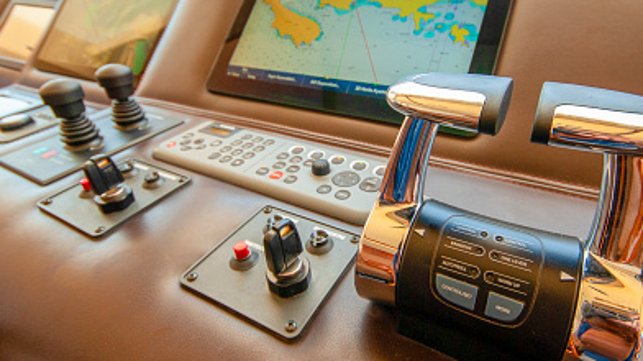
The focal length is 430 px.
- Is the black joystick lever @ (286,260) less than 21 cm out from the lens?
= nope
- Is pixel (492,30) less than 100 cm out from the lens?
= yep
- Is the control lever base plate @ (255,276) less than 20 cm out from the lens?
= nope
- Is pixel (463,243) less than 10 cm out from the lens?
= nope
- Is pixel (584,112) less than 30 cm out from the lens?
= yep
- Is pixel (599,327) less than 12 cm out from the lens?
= nope
